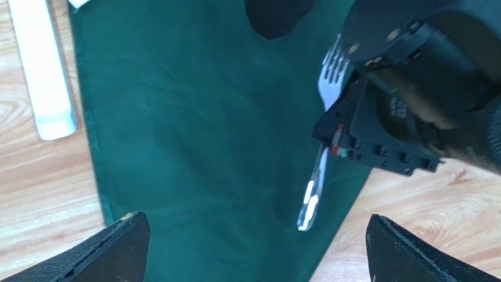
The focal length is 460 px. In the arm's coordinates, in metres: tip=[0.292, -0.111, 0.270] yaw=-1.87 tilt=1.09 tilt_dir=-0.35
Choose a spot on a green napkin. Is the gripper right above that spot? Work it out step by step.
Green napkin: pixel (204, 108)
Going straight down, the gripper lands at: (228, 251)
Offset right in the picture ≈ -0.026 m
Offset up in the picture ≈ 0.130 m
Picture right, in the arm's axes = (cos(yaw), sin(yaw)) = (cos(-1.87), sin(-1.87)) = (-0.295, -0.956)
Picture up, in the arm's axes = (-sin(yaw), cos(yaw)) = (0.956, -0.295)
Move = offset right * picture right + offset up * picture up = -0.026 * (-0.295, -0.956) + 0.130 * (0.956, -0.295) = (0.132, -0.013) m
New position = tip + move = (0.292, -0.111) + (0.132, -0.013) = (0.424, -0.124) m
Length of the move = sqrt(0.132^2 + (-0.013)^2) = 0.133 m
Lined up (within 0.02 m)? 0.133 >= 0.02, so no
